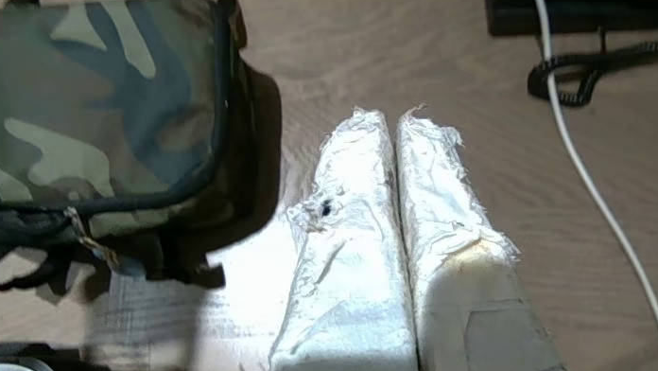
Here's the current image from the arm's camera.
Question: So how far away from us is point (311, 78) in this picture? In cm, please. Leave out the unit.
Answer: 73

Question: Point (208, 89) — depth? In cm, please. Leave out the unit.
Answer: 54

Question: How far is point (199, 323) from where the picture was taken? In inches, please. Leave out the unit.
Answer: 26

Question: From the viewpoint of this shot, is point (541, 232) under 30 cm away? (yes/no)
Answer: no

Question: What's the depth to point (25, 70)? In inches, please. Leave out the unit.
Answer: 22

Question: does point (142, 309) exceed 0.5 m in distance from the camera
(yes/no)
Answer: yes

